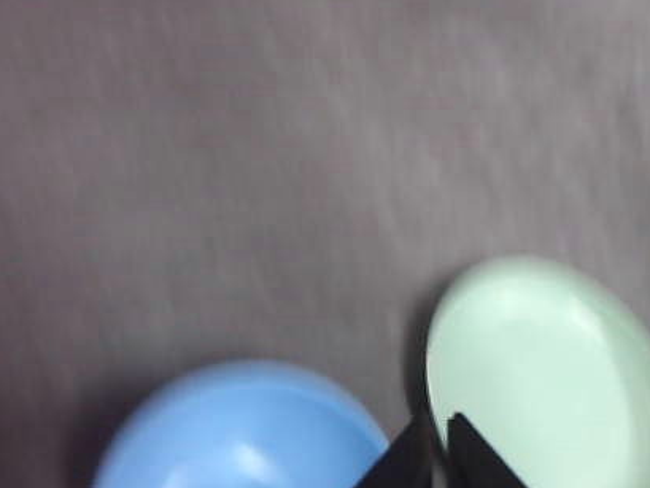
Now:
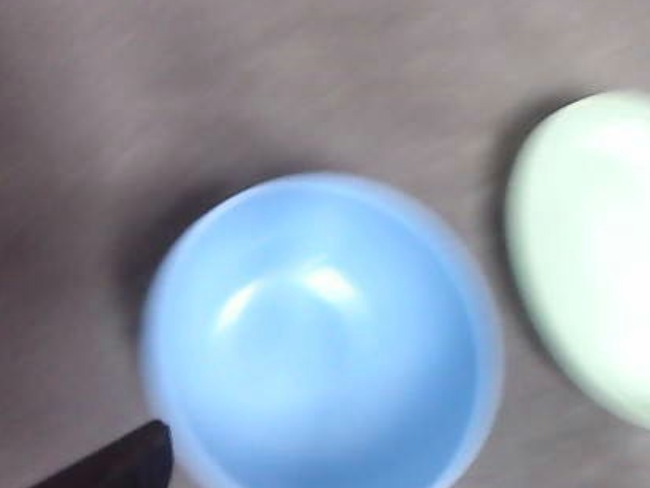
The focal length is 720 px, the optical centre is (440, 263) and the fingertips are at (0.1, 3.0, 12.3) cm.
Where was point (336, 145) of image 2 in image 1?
[262, 336]
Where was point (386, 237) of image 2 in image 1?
[305, 416]
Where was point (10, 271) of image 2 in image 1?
out of view
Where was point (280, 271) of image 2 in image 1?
[210, 461]
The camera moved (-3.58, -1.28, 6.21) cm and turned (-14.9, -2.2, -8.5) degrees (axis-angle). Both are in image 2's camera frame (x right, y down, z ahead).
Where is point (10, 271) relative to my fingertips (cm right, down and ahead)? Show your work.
Match in image 1: out of view, so can't triangulate
Depth by eye: about 27.9 cm
Right of the camera: about -16.5 cm
Down from the camera: about 0.3 cm
From the fingertips = (right, down, depth) - fingertips = (-16.5, 0.3, 27.9) - (0.1, 3.0, 12.3) = (-16.6, -2.7, 15.6) cm
Is that point where the fingertips would close? no
